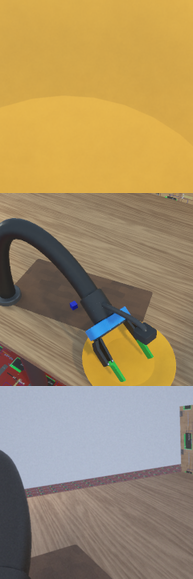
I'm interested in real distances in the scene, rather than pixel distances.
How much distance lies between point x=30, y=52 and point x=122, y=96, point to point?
43mm or so.

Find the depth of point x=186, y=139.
Somewhere near 165mm.

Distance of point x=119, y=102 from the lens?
Its depth is about 167mm.

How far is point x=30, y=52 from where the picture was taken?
Roughly 164mm from the viewpoint.

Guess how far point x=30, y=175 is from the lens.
About 157mm from the camera.

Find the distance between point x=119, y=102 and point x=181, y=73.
Estimated: 28mm.

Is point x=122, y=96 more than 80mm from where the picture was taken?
Yes.

